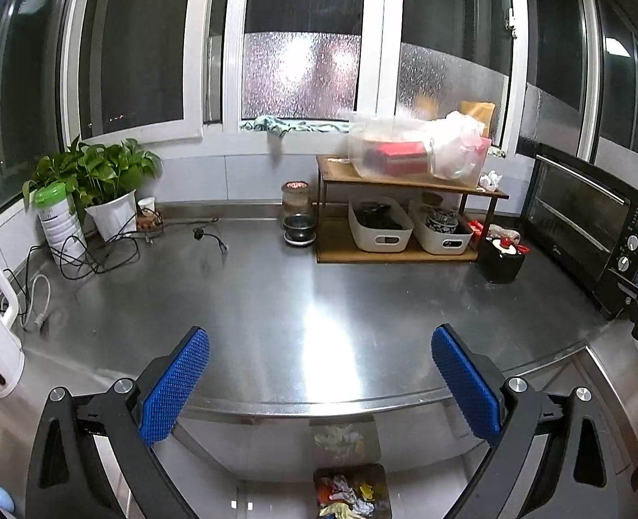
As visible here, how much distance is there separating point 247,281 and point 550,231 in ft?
3.139

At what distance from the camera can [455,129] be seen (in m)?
0.483

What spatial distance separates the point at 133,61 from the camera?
486 millimetres

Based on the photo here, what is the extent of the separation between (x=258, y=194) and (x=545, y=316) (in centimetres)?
82.4

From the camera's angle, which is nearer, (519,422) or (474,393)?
(519,422)

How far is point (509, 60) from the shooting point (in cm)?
56.2

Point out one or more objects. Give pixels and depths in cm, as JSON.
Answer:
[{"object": "steel counter", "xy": [304, 303], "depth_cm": 49.5}]

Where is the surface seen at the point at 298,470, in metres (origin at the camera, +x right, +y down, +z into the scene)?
(-0.058, 0.593, 0.598)

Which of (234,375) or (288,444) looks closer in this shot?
(234,375)

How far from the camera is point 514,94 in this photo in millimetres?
608

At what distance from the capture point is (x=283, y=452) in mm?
478

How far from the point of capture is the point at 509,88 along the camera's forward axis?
0.617 m

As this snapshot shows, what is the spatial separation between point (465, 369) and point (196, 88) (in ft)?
2.574

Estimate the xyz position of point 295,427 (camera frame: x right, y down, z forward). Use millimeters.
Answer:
(-33, 232, 325)

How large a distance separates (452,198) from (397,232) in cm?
34.7

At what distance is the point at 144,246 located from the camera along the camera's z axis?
0.628 meters

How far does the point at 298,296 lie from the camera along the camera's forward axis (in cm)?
51.0

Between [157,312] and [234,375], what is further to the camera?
[157,312]
